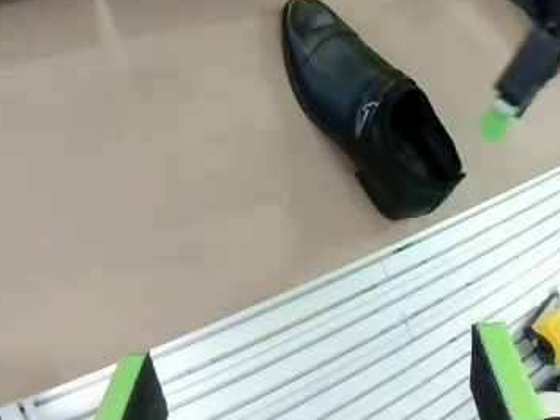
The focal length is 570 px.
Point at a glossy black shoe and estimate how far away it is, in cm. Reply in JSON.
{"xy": [362, 101], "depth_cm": 55.5}
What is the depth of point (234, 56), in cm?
58.9
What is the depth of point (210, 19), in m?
0.59
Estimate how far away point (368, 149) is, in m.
0.56
